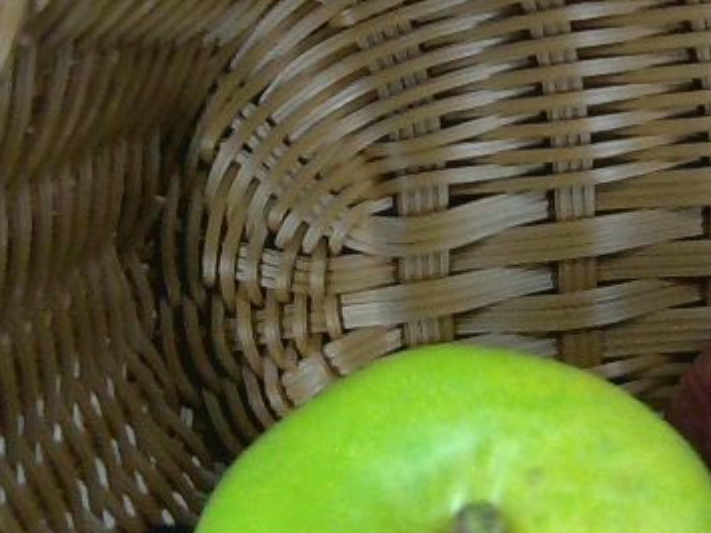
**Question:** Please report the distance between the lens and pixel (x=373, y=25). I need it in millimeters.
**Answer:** It's 188 millimeters away.

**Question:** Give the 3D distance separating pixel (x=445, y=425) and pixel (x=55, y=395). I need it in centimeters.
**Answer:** Close to 8.1 centimeters.

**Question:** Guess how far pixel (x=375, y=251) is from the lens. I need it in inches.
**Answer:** Roughly 7.9 inches.

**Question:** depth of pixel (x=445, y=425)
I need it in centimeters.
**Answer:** That's 13.3 centimeters.

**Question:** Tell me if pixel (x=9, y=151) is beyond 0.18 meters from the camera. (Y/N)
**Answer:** N

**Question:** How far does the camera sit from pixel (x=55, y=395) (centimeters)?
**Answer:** The depth is 17.7 centimeters.

